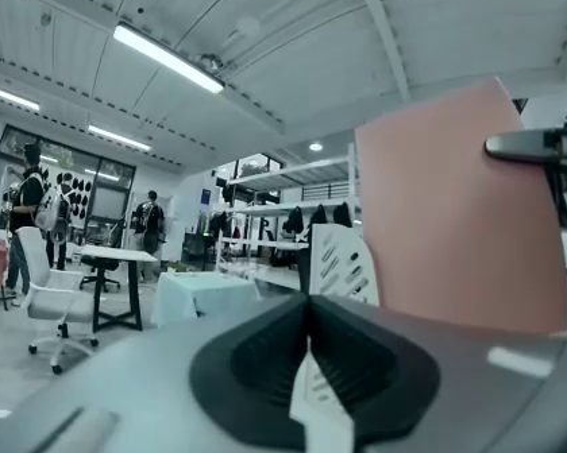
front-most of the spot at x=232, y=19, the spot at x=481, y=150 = The spot at x=481, y=150
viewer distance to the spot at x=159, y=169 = 15.3 feet
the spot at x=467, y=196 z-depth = 0.6 feet
